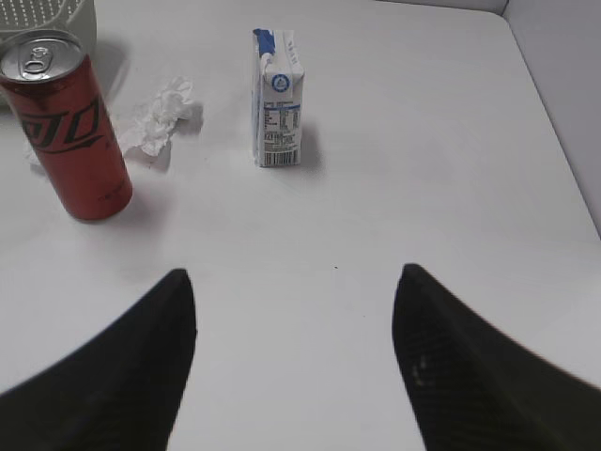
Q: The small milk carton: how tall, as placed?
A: About 10.5 centimetres.
